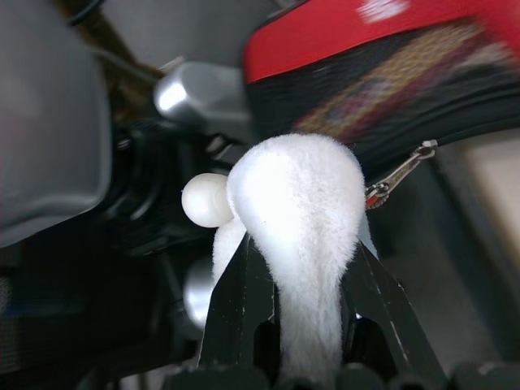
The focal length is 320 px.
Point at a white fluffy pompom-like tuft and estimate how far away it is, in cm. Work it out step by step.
Position in the image: (296, 203)
Opposite edges: (253, 146), (340, 347)
Size in pixels = √((340 − 253)² + (347 − 146)²) = 219 px
Real size ≈ 4.9 cm
Depth = focal length × real size ÷ size in pixels = 320 × 4.9 ÷ 219 = 7.2 cm
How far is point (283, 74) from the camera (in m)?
0.194
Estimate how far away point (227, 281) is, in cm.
6.8
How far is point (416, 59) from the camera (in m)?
0.160
